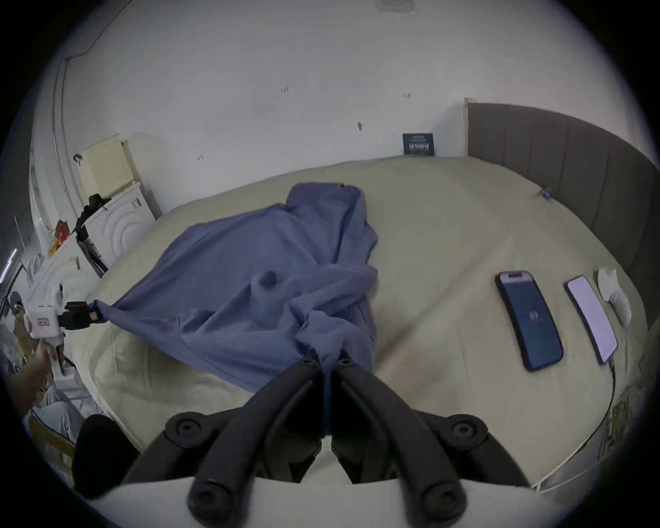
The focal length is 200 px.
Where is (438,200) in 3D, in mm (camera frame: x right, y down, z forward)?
(257, -151, 403)

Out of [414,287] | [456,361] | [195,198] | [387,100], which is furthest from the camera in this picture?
[195,198]

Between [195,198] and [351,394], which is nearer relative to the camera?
[351,394]

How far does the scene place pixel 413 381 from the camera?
15.7 cm

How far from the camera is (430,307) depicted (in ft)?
0.709

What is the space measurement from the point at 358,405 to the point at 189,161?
1.498 metres

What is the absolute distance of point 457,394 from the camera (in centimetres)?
13.4

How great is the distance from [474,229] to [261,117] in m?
1.108

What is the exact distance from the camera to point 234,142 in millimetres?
909

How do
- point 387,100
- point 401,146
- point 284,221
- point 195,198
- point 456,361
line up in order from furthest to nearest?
point 195,198 → point 401,146 → point 387,100 → point 284,221 → point 456,361

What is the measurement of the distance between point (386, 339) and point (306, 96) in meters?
1.109

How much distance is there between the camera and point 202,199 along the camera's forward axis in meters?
1.049

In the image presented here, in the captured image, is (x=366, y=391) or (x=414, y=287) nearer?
(x=366, y=391)

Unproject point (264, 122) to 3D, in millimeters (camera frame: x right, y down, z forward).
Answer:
(-358, -771, 842)

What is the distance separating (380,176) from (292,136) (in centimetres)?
61.5

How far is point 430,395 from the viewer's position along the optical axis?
0.142 metres

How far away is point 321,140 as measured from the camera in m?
0.911

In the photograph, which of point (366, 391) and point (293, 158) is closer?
point (366, 391)

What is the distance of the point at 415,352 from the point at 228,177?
4.290ft

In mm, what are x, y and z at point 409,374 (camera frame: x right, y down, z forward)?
(78, 109, 163)

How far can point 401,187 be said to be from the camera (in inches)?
19.87

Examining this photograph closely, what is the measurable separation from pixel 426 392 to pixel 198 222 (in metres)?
0.852

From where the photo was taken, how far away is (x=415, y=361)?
0.172 m
